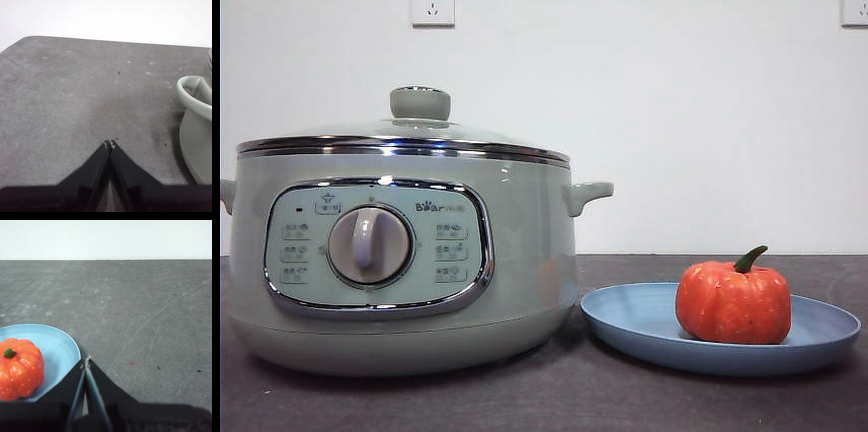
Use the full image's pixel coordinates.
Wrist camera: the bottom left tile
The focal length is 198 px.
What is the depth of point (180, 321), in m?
0.372
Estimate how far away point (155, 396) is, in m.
0.245
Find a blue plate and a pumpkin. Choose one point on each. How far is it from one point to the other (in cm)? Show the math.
Blue plate: at (53, 342), depth ≈ 33.0 cm
Pumpkin: at (9, 368), depth ≈ 22.0 cm
Difference in the image plane ≈ 3.7 cm
Depth difference = 33.0 - 22.0 = 11.0 cm
Straight-line distance = sqrt(difference in the image plane^2 + depth difference^2) = sqrt(3.7^2 + 11.0^2) = 11.6 cm
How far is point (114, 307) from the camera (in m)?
0.430
